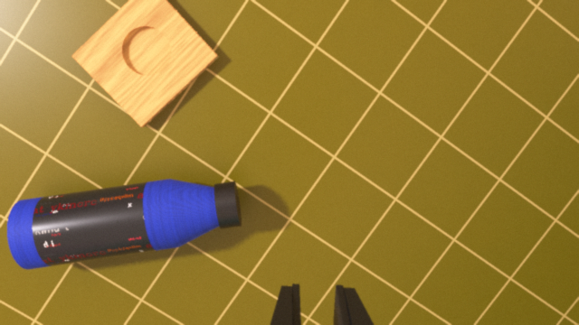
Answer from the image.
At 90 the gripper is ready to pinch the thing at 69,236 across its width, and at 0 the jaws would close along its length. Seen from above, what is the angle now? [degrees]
10
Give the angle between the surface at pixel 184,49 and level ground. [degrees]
0
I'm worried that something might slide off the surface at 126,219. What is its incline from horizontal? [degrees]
14
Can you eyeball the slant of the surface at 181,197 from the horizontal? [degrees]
45
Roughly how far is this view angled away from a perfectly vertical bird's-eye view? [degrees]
10
